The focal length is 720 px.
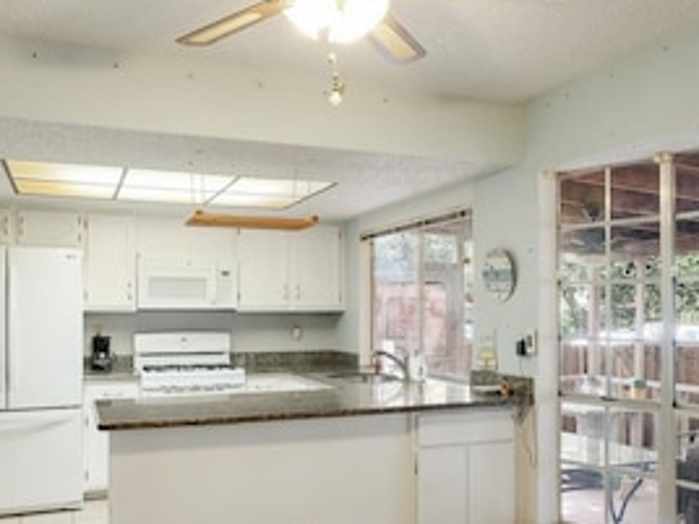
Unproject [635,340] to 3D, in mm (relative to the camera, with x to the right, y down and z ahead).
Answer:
(1314, 365, 3239)

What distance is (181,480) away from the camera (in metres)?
3.08

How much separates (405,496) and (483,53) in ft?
6.81

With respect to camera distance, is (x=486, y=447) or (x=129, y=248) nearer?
(x=486, y=447)

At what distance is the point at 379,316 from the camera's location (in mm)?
5801

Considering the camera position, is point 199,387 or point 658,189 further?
point 199,387

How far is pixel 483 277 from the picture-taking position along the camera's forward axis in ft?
13.1

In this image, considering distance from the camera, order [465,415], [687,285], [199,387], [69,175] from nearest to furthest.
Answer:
[687,285] → [465,415] → [69,175] → [199,387]

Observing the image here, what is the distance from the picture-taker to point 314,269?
6.03 metres

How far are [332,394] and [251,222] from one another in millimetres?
1006

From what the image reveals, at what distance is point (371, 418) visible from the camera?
11.3ft

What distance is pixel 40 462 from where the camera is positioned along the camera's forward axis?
466 cm

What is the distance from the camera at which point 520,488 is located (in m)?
3.66

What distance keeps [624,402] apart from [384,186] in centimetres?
191

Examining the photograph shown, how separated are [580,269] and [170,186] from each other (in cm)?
251

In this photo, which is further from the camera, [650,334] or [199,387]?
[199,387]

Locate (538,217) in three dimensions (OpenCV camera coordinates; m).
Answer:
(0.95, -0.21, 3.60)

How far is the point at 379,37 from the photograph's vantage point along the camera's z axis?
217 centimetres

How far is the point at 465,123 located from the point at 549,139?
1.37ft

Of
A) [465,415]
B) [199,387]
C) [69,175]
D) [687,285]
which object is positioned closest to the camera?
[687,285]

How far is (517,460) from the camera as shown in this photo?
3676mm

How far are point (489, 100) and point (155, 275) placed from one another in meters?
2.96

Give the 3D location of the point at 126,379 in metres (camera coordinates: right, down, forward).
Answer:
(-1.60, 0.86, 5.26)
